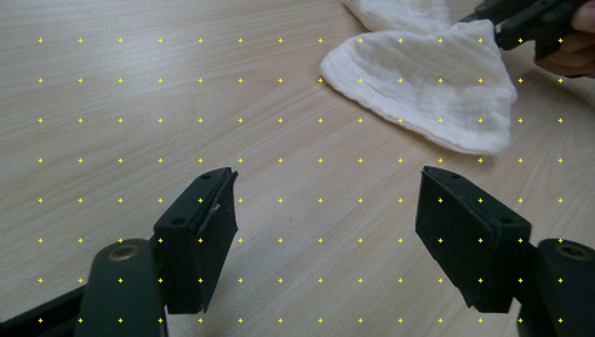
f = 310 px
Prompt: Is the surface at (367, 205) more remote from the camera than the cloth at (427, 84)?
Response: No.

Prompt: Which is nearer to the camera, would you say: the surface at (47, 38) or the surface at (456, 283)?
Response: The surface at (456, 283).

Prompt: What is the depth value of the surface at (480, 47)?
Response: ~8.1 inches.

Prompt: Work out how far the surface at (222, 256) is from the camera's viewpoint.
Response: ~3.4 inches.

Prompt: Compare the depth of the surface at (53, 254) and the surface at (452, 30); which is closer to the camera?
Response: The surface at (53, 254).

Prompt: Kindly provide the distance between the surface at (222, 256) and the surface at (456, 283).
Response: ~2.5 inches.

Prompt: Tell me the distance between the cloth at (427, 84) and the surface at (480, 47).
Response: ~1.6 inches.

